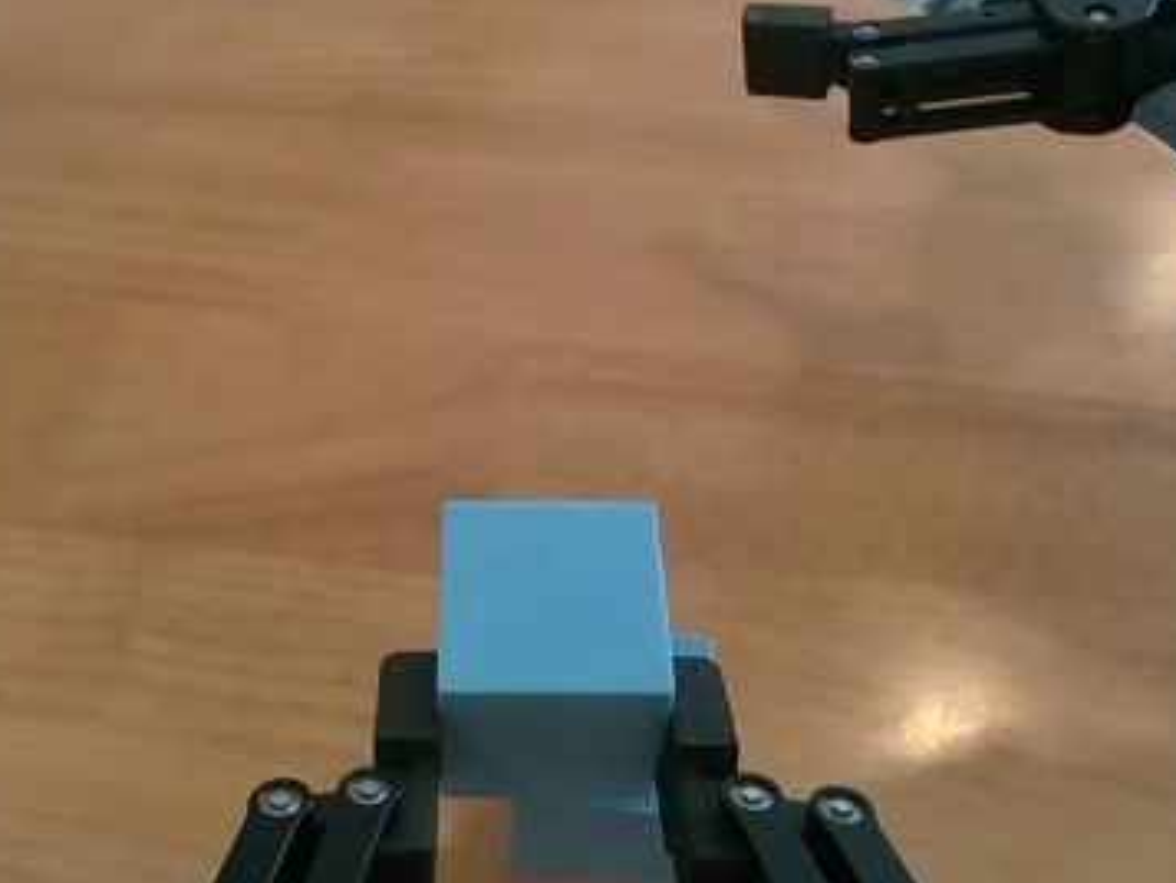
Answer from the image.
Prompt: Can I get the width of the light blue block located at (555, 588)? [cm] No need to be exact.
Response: 3 cm.

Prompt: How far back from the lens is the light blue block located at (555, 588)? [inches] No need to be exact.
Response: 7 in.

